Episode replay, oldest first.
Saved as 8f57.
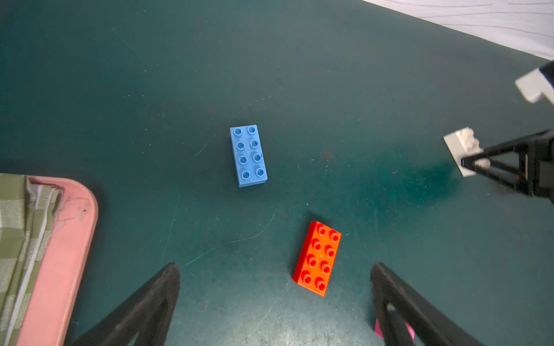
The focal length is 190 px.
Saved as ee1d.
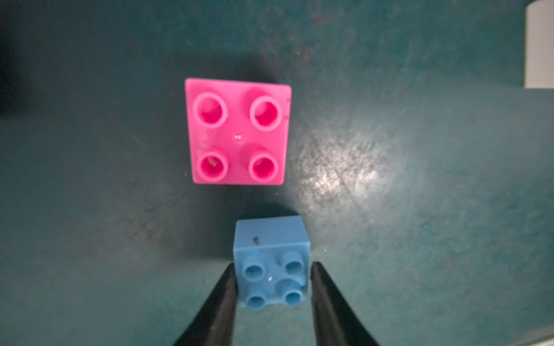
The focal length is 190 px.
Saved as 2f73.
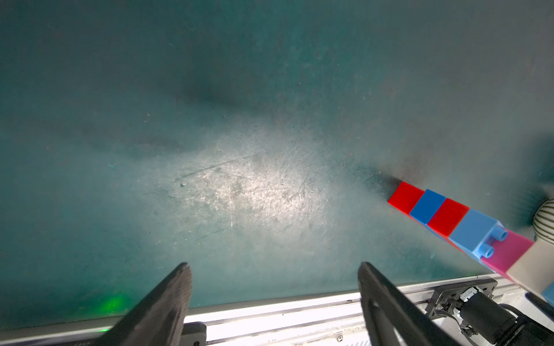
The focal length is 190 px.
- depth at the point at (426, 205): 20 cm.
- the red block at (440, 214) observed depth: 18 cm.
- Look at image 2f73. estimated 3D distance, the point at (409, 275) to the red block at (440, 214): 18 cm.
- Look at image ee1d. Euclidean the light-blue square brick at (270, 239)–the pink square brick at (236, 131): 4 cm.
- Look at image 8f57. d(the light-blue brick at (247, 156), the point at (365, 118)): 19 cm.
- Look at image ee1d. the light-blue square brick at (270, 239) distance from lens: 8 cm.
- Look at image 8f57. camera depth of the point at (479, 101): 35 cm.
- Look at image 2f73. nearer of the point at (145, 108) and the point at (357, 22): The point at (145, 108).
